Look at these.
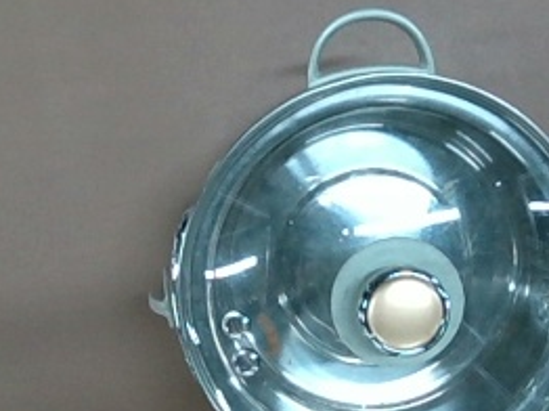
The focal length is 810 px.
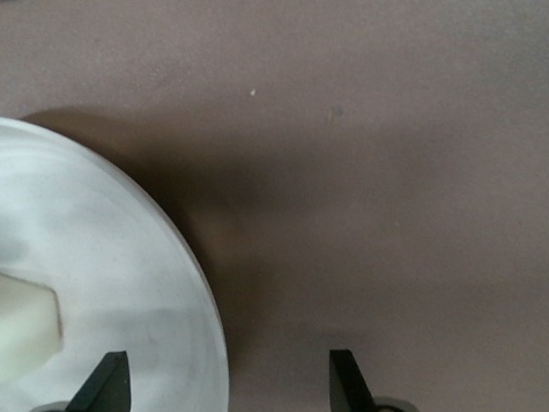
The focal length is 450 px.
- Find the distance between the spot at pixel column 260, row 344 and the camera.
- 7.4 in from the camera.
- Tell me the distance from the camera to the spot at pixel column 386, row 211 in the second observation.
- Estimated at 6.3 in.
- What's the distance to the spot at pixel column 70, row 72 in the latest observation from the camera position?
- Roughly 6.9 in from the viewpoint.
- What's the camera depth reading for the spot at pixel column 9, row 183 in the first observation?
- That's 22.9 in.
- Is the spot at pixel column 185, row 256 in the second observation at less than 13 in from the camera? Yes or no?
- yes
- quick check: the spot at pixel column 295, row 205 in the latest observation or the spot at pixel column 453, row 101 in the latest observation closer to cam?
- The spot at pixel column 453, row 101 in the latest observation, it seems.
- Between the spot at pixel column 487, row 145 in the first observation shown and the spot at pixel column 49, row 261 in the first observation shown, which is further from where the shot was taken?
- It would be the spot at pixel column 49, row 261 in the first observation shown.
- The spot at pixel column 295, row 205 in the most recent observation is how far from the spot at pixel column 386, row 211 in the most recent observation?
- It's about 1.3 in.
